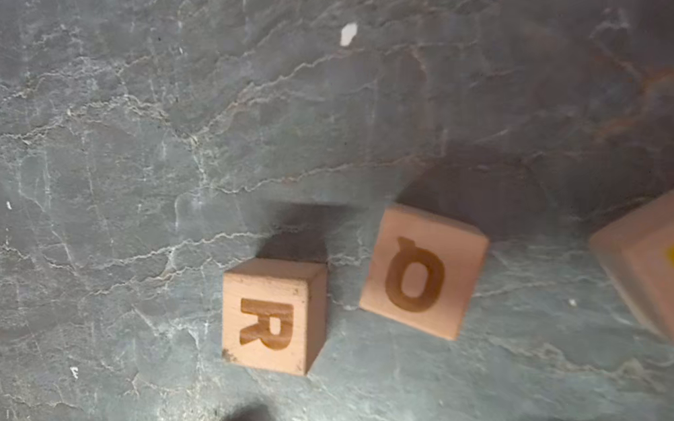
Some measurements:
[INFO] the surface at (91, 157) distance from the surface at (277, 253): 93 mm
[INFO] the surface at (559, 333) distance from the letter blocks at (276, 316): 93 mm
[INFO] the surface at (654, 376) distance from the surface at (543, 319): 35 mm
[INFO] the surface at (483, 368) distance from the surface at (643, 205): 68 mm
[INFO] the letter blocks at (276, 316) depth estimate: 144 mm
[INFO] measured depth of the surface at (277, 253): 175 mm
[INFO] farther from lens, the surface at (91, 157) or the surface at (654, 376): the surface at (91, 157)
